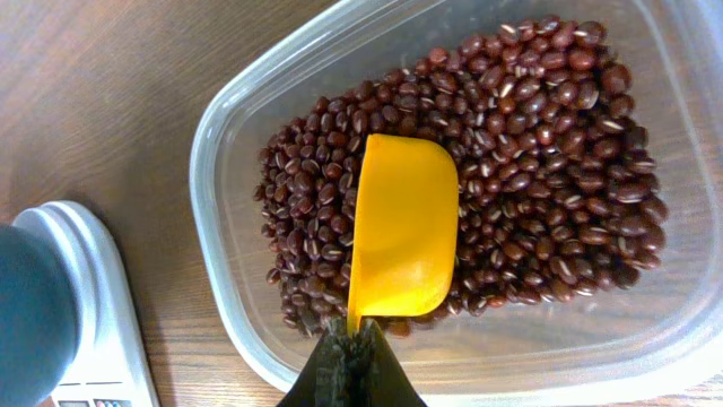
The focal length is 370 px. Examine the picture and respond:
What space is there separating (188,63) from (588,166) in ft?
0.815

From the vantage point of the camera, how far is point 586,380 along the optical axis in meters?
0.147

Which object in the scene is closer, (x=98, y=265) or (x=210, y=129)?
(x=210, y=129)

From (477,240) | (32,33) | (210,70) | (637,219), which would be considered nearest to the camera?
(637,219)

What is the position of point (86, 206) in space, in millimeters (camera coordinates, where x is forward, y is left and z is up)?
(334, 250, -3)

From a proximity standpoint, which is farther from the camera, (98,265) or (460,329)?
(98,265)

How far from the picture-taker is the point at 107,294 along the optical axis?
0.933 ft

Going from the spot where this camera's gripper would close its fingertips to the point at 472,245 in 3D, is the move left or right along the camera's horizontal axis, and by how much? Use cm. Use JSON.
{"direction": "right", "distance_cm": 3.9}

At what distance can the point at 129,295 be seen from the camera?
0.978ft

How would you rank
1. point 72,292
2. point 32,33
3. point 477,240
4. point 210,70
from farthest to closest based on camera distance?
point 32,33, point 72,292, point 210,70, point 477,240

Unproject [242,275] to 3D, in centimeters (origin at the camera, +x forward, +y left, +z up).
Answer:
(14.5, 4.6, -2.9)

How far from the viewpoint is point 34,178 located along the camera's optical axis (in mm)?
383

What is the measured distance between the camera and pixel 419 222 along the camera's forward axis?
105 mm

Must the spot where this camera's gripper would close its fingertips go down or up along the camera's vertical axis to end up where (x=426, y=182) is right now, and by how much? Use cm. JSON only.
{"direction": "up", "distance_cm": 4.1}

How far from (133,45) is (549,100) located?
29.9cm

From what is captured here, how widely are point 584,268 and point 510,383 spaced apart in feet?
0.268

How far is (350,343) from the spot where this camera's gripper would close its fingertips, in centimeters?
1.6

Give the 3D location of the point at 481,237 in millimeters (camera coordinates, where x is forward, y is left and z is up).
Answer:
(122, -41, -12)

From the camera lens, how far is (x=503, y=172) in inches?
4.59

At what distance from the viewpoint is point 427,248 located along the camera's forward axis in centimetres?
10.5

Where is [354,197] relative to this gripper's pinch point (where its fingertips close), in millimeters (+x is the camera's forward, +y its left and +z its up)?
(39, 1, 37)

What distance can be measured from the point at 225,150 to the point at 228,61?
118mm

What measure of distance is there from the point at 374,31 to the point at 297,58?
2.5 cm

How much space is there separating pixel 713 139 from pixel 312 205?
0.139 metres

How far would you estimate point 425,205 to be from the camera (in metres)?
0.106

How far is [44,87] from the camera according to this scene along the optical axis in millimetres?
355

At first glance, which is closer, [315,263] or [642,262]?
[642,262]
